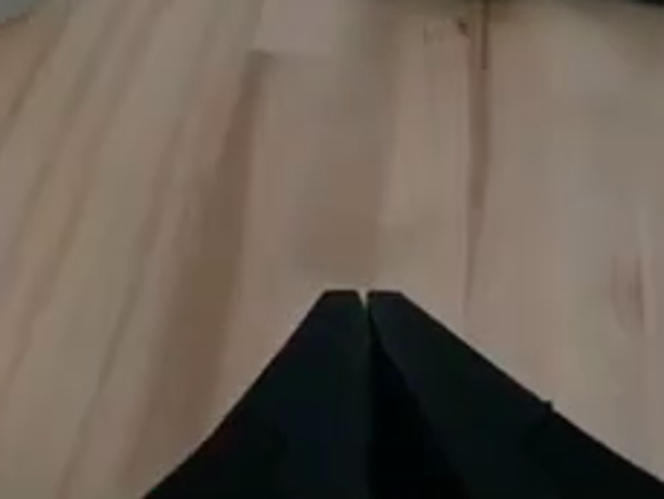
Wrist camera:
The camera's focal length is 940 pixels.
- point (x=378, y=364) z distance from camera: 3.4in
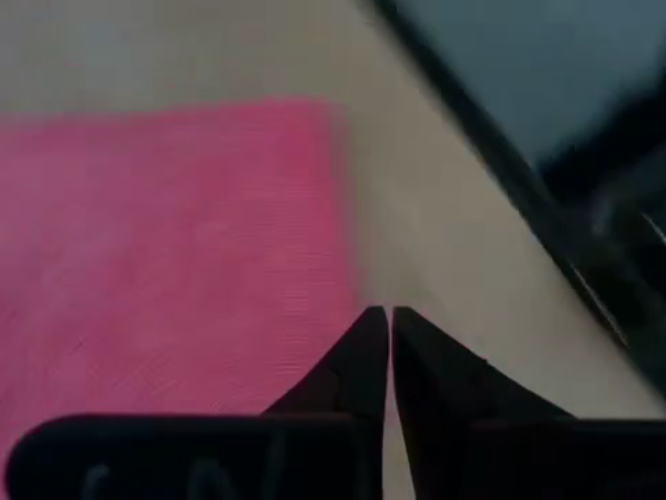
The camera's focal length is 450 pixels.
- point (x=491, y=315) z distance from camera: 7.4in
